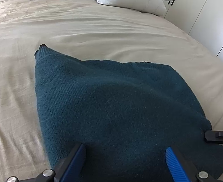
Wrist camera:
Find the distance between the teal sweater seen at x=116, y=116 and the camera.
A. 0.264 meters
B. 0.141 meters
B.
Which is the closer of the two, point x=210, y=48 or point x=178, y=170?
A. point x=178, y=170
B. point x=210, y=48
A.
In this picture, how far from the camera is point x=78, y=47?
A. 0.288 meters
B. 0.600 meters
A.
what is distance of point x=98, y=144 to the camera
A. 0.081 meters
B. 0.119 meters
B.
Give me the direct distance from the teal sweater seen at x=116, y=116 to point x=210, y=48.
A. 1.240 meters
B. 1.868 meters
B.
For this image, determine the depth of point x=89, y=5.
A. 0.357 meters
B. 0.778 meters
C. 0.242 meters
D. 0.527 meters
B.
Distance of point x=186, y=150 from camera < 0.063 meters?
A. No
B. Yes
A.
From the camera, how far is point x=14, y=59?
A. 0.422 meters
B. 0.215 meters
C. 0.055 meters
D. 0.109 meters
B.
